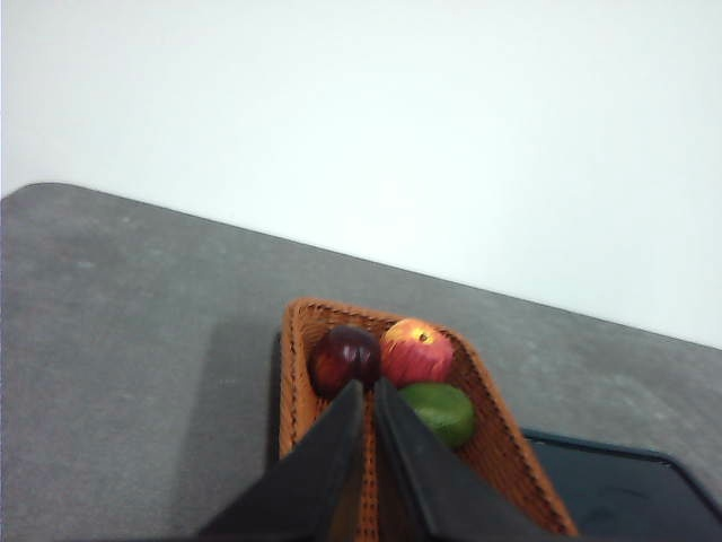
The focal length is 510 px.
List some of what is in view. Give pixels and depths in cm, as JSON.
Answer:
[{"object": "basket", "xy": [296, 374], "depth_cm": 38.5}, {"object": "green fruit", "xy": [440, 410], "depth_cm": 41.1}, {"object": "dark purple fruit", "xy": [344, 356], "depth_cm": 43.2}, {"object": "red apple", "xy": [416, 351], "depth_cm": 45.0}]

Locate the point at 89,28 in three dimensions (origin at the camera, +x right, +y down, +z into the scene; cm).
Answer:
(-33.8, -29.4, 62.1)

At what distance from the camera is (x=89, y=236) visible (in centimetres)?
59.4

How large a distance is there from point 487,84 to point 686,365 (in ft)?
1.876

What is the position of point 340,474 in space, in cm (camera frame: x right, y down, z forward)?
(-0.5, 3.3, 8.5)

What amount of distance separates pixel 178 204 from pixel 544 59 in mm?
549

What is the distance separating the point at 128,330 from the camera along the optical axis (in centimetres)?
46.5

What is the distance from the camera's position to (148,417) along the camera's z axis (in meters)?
0.382

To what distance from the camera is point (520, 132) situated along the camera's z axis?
749 mm

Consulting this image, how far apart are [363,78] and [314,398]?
44.3 cm

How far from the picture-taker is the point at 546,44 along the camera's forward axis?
2.289ft

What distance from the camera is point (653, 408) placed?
26.57 inches

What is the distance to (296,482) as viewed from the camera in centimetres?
7.9

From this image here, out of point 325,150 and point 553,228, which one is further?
point 553,228

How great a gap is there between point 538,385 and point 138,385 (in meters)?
0.451

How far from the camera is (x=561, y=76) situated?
71.9cm

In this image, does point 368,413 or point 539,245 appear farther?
point 539,245

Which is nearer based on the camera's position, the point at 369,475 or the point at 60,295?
the point at 369,475
